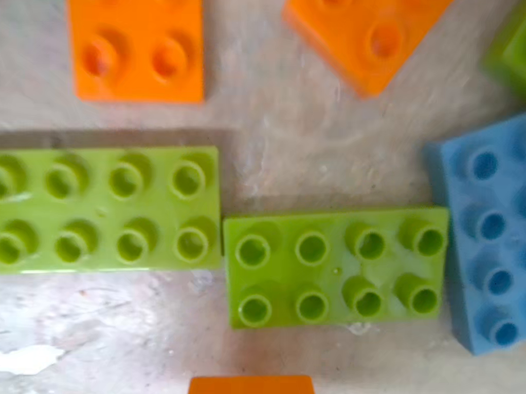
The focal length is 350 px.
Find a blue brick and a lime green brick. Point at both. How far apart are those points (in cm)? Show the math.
Blue brick: at (495, 171), depth ≈ 9.1 cm
Lime green brick: at (351, 265), depth ≈ 10.0 cm
Gap across the image ≈ 4.2 cm
Depth gap = 10.0 − 9.1 = 0.9 cm
Distance = √(gap across the image² + depth gap²) = √(4.2² + 0.9²) = 4.3 cm
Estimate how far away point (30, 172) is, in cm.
9.2
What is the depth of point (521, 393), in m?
0.125
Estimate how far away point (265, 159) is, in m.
0.102
